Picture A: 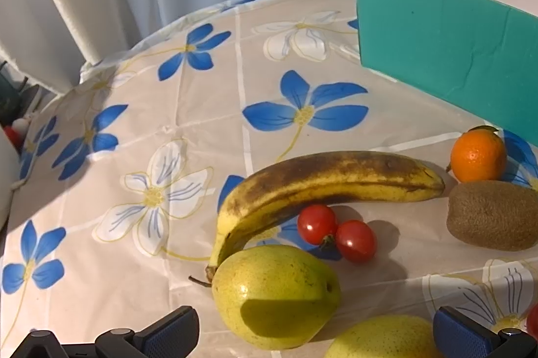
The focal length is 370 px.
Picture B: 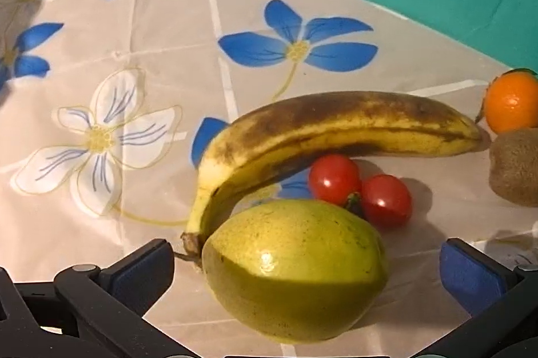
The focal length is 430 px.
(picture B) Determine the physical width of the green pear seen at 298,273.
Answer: 6.1 cm.
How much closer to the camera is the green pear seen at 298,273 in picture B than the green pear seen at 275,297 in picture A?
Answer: 3.4 cm.
